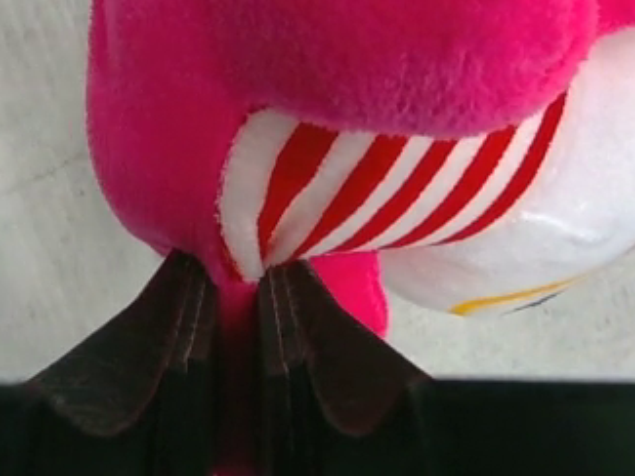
Give the depth of the spot at pixel (211,240) relative to the camera. Round it. Roughly 12 cm.
Give the depth of the spot at pixel (507,332) relative to the camera. Round it. Roughly 32 cm.
Give the depth of the spot at pixel (503,160) relative to the camera. Round it. Roughly 13 cm.
Give the depth of the spot at pixel (247,422) relative to the camera. Round it. Roughly 11 cm.
Give the depth of the spot at pixel (241,389) relative to the camera. Round it. Roughly 11 cm.
